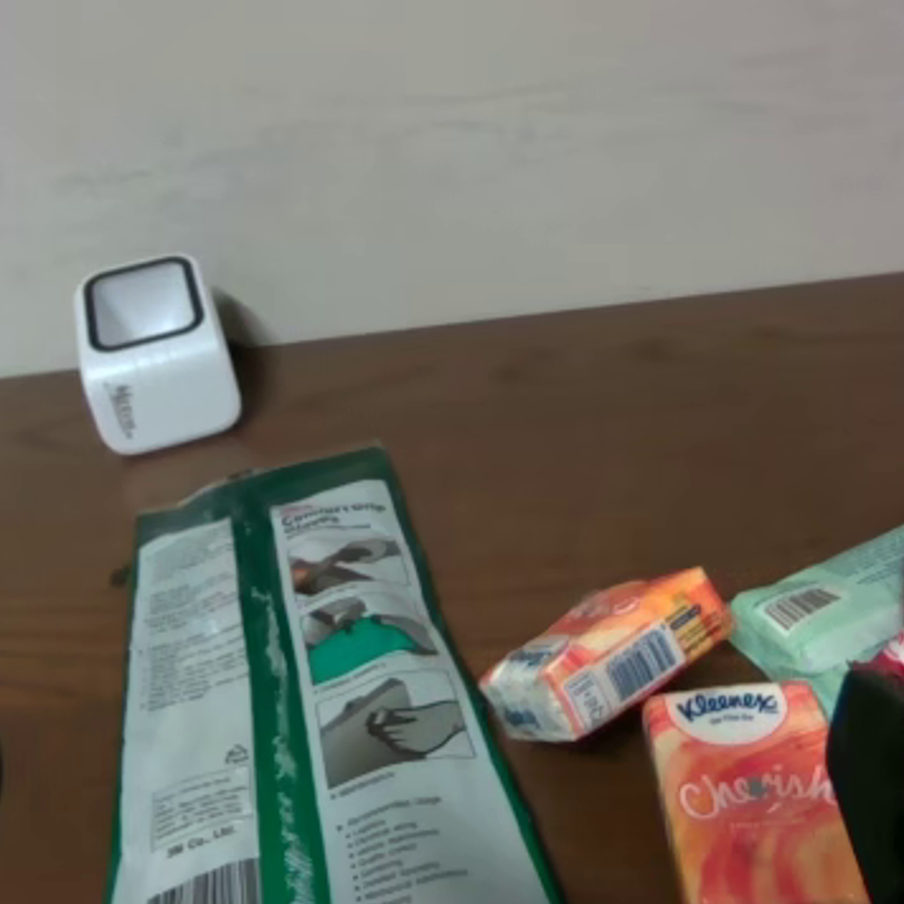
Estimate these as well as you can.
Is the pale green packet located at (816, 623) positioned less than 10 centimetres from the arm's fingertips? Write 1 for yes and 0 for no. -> 0
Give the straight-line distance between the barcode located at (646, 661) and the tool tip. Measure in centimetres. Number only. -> 18.7
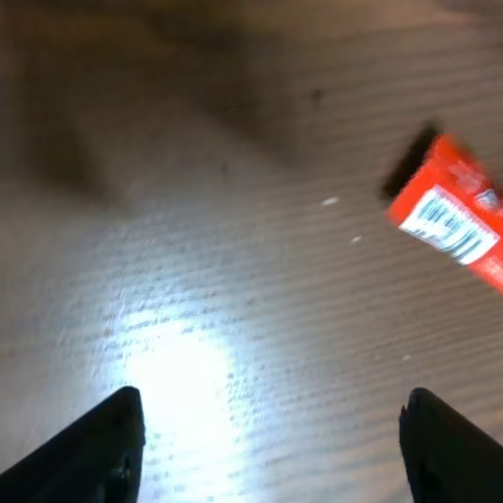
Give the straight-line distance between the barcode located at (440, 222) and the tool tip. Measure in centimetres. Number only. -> 9.8
